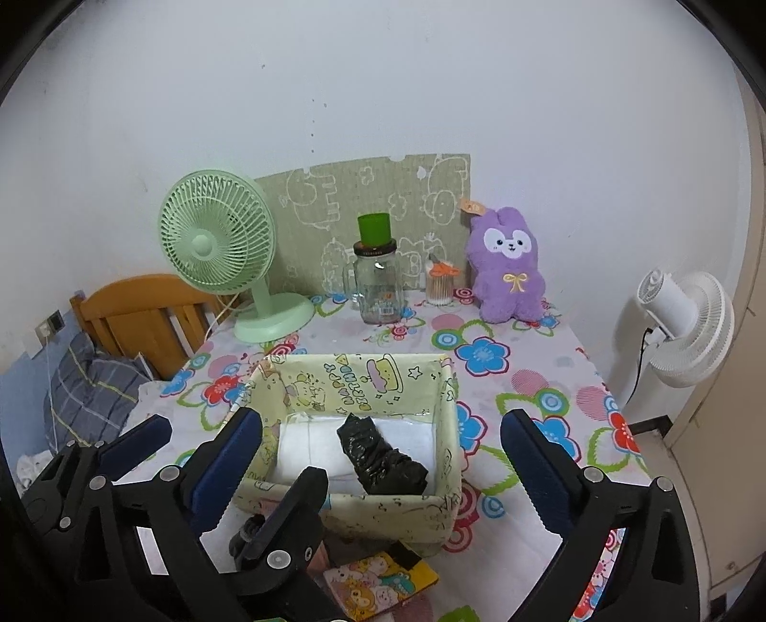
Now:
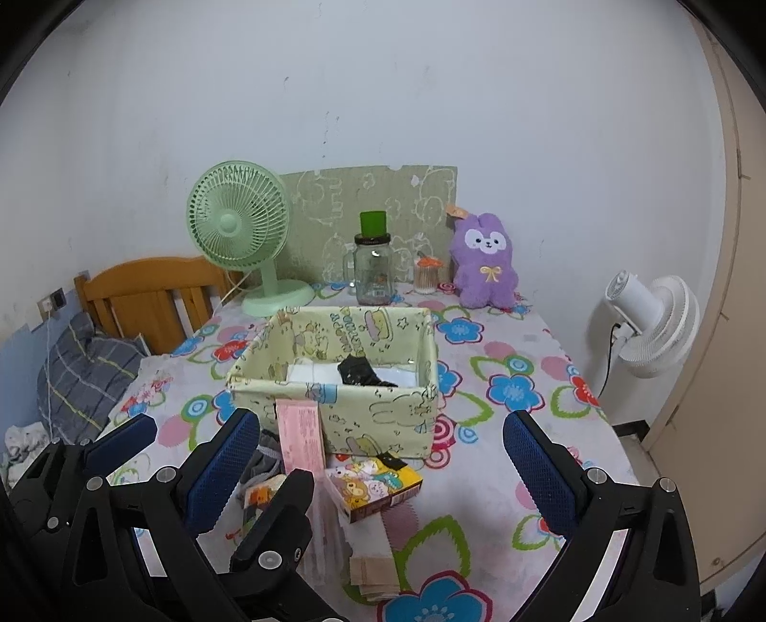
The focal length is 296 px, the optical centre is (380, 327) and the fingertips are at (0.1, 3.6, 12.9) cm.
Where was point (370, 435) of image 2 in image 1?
[376, 531]
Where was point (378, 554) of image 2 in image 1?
out of view
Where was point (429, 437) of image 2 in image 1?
[447, 526]
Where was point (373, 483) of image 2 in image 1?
[381, 590]
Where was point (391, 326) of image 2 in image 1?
[401, 377]
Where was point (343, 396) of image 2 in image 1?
[338, 507]
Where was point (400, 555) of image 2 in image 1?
out of view
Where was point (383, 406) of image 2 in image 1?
[390, 516]
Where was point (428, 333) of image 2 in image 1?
[448, 398]
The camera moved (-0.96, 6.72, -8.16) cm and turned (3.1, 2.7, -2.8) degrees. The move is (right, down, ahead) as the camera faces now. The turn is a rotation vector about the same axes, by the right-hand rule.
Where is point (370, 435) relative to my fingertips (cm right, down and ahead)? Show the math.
In image 1: (376, 531)
Lens distortion: too large to triangulate
Estimated depth ≈ 26.0 cm
Right of the camera ≈ -1.0 cm
Down from the camera ≈ 10.0 cm
Offset = (right, down, depth) - fingertips = (-1.0, 10.0, 26.0) - (0.1, 3.6, 12.9) = (-1.1, 6.4, 13.1) cm
Between the fingers? no
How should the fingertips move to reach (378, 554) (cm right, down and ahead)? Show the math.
In image 1: out of view, so can't triangulate
Estimated depth ≈ 18.1 cm
Right of the camera ≈ -0.2 cm
Down from the camera ≈ 17.8 cm
Offset = (right, down, depth) - fingertips = (-0.2, 17.8, 18.1) - (0.1, 3.6, 12.9) = (-0.3, 14.2, 5.2) cm
Between the fingers? no
